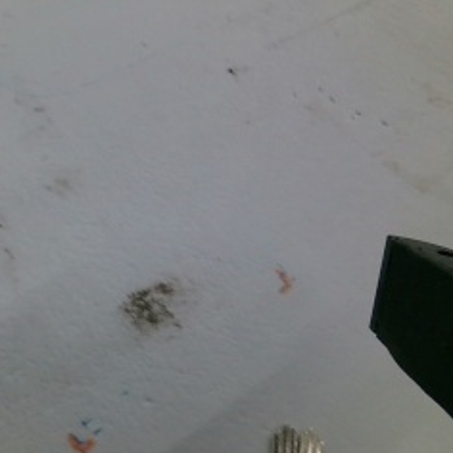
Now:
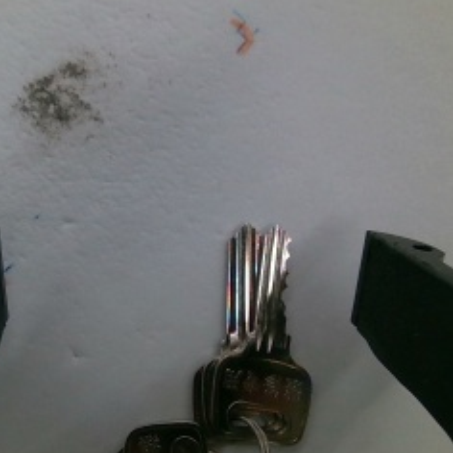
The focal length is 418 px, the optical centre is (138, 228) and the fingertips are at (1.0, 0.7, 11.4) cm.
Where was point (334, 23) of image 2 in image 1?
[349, 281]
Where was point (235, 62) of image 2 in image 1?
[278, 298]
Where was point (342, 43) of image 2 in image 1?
[356, 295]
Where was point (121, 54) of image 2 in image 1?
[198, 282]
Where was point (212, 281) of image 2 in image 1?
out of view
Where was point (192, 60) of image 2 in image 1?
[248, 293]
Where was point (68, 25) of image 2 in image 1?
[163, 258]
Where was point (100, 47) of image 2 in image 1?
[184, 275]
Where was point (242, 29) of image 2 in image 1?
[283, 276]
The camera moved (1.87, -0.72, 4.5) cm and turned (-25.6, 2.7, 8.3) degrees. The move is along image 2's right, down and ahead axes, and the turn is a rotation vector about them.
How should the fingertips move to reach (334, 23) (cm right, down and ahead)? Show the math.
Match in image 1: (349, 281)
Lens distortion: small
Corrected for the turn = (349, 281) rotated by (25.6, -2.7, -8.3) degrees = (328, 59)
Parallax in y = 59 - 23 = 36 px
Pixels from centre = 59 - 228 = -169 px
Depth = (focal length * move down - pixels from centre * move ahead) / parallax = (418 * (-0.72) - (-169) * 4.5) / 36 = (-300.96 - (-760.5)) / 36 = 459.54 / 36 = 12.8 cm
Right of the camera = (x - centre x) * depth / focal length = (334 - 138) * 12.8 / 418 = 6.0 cm
Down from the camera = (y - centre y) * depth / focal length = (23 - 228) * 12.8 / 418 = -6.3 cm
From the fingertips = (right, down, depth) - fingertips = (6.0, -6.3, 12.8) - (1.0, 0.7, 11.4) = (5.0, -7.0, 1.4) cm
Would closing now pinch that exact spot? no
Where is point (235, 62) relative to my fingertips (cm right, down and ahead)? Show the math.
Match in image 1: (278, 298)
Lens distortion: small
Corrected for the turn = (278, 298) rotated by (25.6, -2.7, -8.3) degrees = (256, 88)
Parallax in y = 88 - 62 = 26 px
Pixels from centre = 88 - 228 = -140 px
Depth = (focal length * move down - pixels from centre * move ahead) / parallax = (418 * (-0.72) - (-140) * 4.5) / 26 = (-300.96 - (-630)) / 26 = 329.04 / 26 = 12.7 cm
Right of the camera = (x - centre x) * depth / focal length = (235 - 138) * 12.7 / 418 = 2.9 cm
Down from the camera = (y - centre y) * depth / focal length = (62 - 228) * 12.7 / 418 = -5.0 cm
From the fingertips = (right, down, depth) - fingertips = (2.9, -5.0, 12.7) - (1.0, 0.7, 11.4) = (1.9, -5.7, 1.3) cm
Would closing now pinch that exact spot? no
